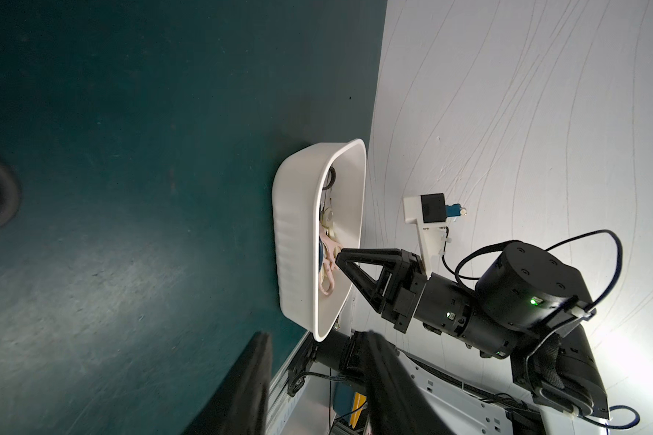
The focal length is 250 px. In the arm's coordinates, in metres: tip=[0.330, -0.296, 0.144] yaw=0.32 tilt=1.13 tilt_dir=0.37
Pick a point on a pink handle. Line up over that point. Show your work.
Pink handle: at (327, 277)
Where the gripper would land: (119, 257)
Gap right in the image ≈ 0.239 m
Gap up in the image ≈ -0.178 m
Image right, in the arm's axes = (cos(yaw), sin(yaw)) = (cos(0.32), sin(0.32)) = (0.949, 0.315)
Image up, in the arm's axes = (-sin(yaw), cos(yaw)) = (-0.315, 0.949)
Move = gap right * image right + gap up * image up = 0.239 * (0.949, 0.315) + (-0.178) * (-0.315, 0.949) = (0.283, -0.094) m
Goal = tip + move = (0.330, -0.296) + (0.283, -0.094) = (0.613, -0.390) m
Distance to move = sqrt(0.283^2 + (-0.094)^2) = 0.298 m
Lined up before the move (within 0.02 m)? 0.298 >= 0.02, so no
